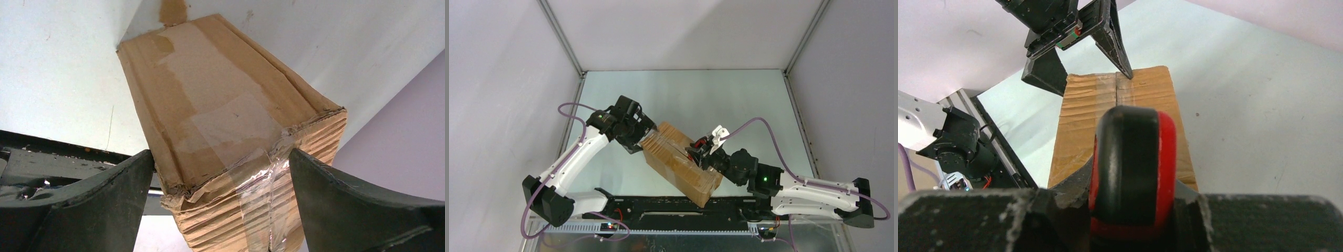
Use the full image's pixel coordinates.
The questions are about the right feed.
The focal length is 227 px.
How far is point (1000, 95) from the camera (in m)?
0.61
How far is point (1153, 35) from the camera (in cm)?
67.0
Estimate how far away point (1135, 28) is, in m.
0.70
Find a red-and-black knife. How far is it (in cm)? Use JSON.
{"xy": [1131, 163], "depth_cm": 6.5}
